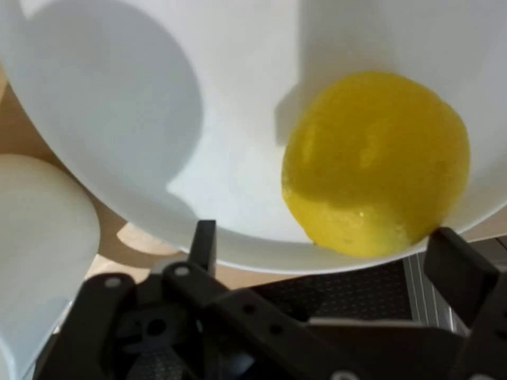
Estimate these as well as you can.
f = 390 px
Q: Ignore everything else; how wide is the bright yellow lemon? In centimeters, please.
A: 6.9
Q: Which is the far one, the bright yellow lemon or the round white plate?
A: round white plate
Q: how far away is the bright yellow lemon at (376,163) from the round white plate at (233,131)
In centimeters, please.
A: 7.4
